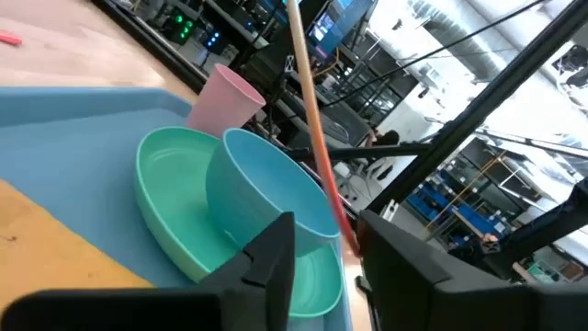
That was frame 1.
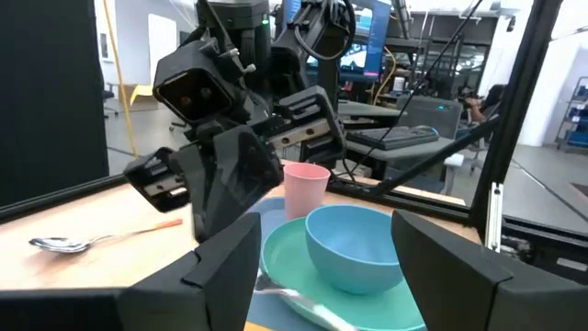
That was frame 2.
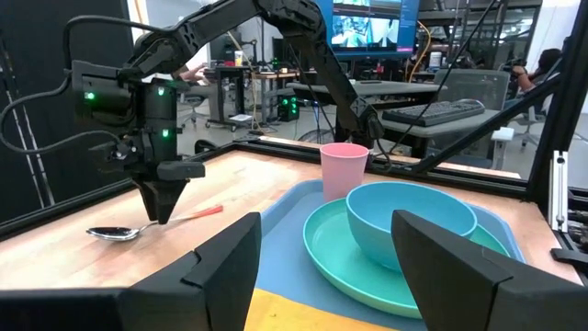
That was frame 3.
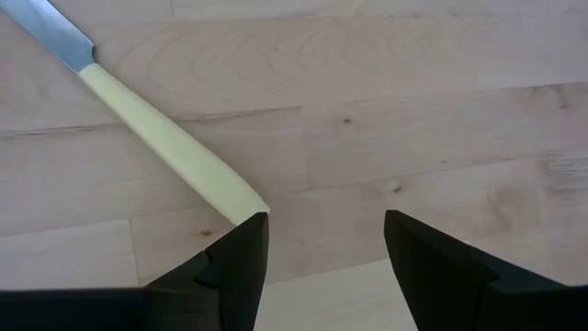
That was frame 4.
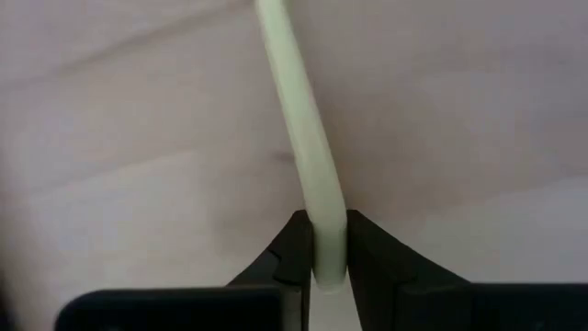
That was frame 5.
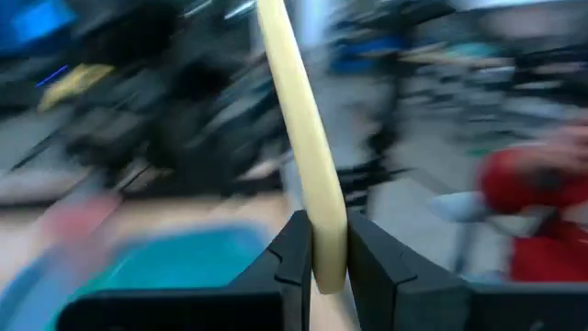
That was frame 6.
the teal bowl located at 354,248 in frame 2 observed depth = 0.4 m
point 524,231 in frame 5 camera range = 0.1 m
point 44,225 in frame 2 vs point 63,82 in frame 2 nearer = point 44,225 in frame 2
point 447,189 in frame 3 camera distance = 0.6 m
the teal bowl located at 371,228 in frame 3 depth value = 0.3 m
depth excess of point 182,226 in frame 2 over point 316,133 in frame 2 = 0.3 m
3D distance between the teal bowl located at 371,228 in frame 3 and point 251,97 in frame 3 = 5.2 m
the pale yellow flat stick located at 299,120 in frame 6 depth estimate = 0.1 m
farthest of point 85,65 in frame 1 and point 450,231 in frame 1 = point 450,231 in frame 1
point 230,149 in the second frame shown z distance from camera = 0.2 m
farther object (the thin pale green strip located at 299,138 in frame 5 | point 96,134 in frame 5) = point 96,134 in frame 5
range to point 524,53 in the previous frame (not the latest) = 0.1 m
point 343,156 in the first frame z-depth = 0.6 m
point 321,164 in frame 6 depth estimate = 0.1 m
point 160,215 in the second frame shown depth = 0.5 m
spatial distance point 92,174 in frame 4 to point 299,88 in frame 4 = 0.1 m
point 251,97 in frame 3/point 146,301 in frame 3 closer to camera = point 146,301 in frame 3
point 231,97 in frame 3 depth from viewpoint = 5.2 m
